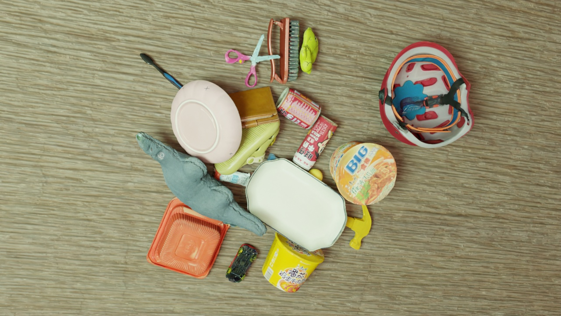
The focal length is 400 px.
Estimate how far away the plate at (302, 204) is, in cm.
98.6
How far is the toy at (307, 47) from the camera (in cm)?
92.7
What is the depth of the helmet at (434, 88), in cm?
96.0
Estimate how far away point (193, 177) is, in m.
0.88
